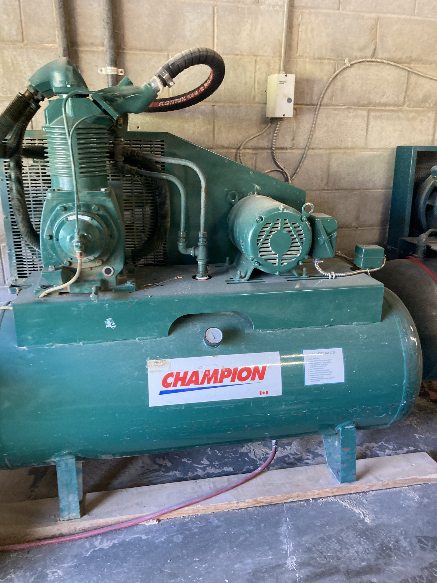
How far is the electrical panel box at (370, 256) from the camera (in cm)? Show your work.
Edges: (354, 256), (383, 256)
Real size ≈ 11.4 cm
Apparent size = 383 − 354 = 29 px
Focal length ≈ 470 px
Depth = focal length × real size ÷ apparent size = 470 × 11.4 ÷ 29 = 184.8 cm
